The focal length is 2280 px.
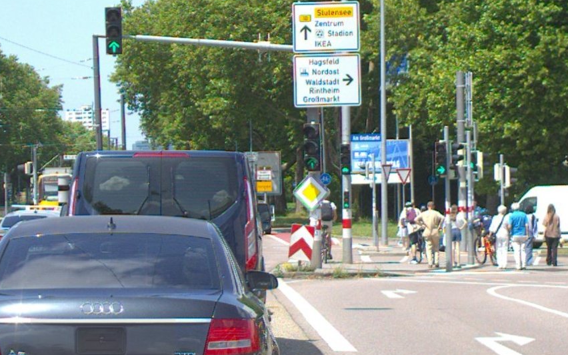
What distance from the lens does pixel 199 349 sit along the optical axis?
11451 millimetres

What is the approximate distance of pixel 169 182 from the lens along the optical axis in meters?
20.9

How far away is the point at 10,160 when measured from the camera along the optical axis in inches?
2332

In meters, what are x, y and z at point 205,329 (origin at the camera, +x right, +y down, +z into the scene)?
(-0.39, 0.76, 11.41)

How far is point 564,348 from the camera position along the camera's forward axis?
2391 cm

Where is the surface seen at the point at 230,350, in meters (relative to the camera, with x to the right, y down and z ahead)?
(-0.27, 0.86, 11.44)

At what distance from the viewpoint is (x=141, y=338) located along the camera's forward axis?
451 inches

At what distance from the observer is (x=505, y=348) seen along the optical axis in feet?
78.3

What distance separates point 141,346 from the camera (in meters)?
11.4

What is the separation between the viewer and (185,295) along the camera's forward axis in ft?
37.7

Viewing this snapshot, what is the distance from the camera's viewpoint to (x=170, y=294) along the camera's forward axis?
37.8ft
